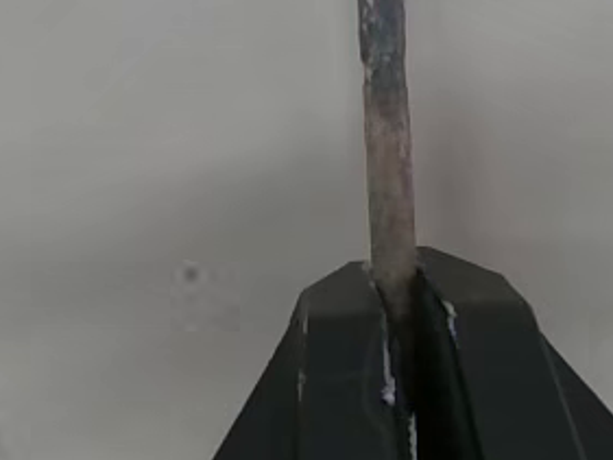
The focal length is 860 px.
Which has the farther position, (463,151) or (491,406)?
(463,151)

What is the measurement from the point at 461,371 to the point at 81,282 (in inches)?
2.12

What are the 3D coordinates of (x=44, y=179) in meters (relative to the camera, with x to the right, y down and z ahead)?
(-0.033, -0.006, 0.107)

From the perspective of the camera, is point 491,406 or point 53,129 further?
point 53,129

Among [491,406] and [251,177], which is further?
[251,177]

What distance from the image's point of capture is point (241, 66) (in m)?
0.11

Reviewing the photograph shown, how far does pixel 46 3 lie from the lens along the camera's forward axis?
108 mm

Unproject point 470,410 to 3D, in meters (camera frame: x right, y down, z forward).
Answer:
(0.013, 0.014, 0.068)

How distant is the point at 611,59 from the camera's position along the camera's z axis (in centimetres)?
11.0

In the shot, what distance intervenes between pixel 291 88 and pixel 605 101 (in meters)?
0.04

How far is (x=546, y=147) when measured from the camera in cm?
10.9

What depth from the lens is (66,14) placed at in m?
0.11

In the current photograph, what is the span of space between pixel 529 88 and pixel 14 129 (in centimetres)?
6.5

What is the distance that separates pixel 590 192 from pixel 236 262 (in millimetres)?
46

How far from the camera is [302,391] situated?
0.229 ft

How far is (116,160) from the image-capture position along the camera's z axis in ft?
0.35

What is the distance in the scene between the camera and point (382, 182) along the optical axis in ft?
0.30

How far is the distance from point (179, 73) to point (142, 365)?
37mm

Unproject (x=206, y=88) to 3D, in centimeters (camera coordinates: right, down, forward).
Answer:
(-1.3, -1.8, 10.8)

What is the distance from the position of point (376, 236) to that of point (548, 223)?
2.7cm

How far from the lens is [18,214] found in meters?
0.11
